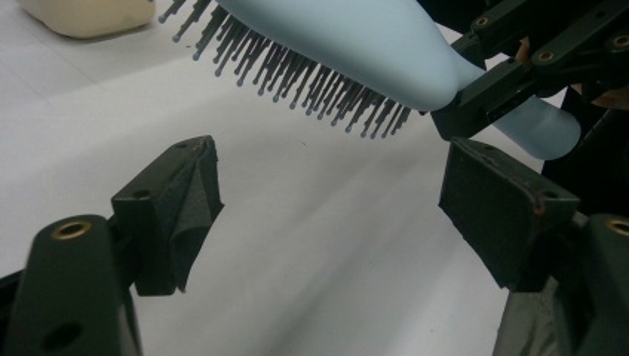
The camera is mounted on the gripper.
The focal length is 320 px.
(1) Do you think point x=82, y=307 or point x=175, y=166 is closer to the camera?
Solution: point x=82, y=307
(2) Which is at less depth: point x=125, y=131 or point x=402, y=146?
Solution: point x=125, y=131
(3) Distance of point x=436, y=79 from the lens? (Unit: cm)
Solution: about 11.6 cm
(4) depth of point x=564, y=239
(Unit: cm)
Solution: about 7.2 cm
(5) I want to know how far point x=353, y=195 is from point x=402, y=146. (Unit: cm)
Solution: about 7.1 cm
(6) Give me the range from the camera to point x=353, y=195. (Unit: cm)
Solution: about 20.2 cm
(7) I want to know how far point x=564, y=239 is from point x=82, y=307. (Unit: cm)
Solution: about 9.6 cm
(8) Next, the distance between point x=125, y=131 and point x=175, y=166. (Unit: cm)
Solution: about 13.6 cm
